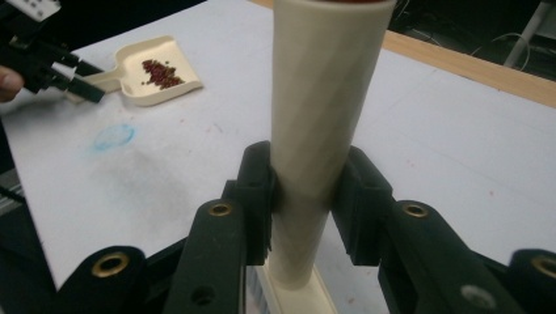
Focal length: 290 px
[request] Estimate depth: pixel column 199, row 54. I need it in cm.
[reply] around 48.2 centimetres
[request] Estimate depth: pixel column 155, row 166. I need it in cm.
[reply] around 31.5 centimetres
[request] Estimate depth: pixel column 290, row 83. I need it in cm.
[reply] around 6.8 centimetres
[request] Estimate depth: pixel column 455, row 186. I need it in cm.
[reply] around 26.8 centimetres
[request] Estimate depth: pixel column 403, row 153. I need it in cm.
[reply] around 30.1 centimetres
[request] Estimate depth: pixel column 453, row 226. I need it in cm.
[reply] around 24.2 centimetres
